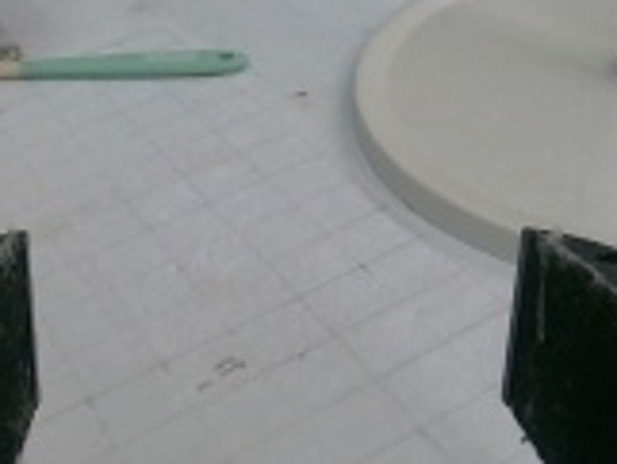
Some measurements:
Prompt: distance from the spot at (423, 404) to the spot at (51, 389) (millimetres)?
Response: about 105 mm

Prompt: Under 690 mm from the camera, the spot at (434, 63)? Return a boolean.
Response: true

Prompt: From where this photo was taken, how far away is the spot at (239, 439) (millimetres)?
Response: about 220 mm

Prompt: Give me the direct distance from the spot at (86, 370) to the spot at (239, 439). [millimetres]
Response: about 53 mm

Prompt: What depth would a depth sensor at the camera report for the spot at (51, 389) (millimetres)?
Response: about 235 mm

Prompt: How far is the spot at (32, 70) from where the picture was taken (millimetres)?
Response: about 377 mm

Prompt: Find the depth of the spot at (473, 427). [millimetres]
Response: about 221 mm

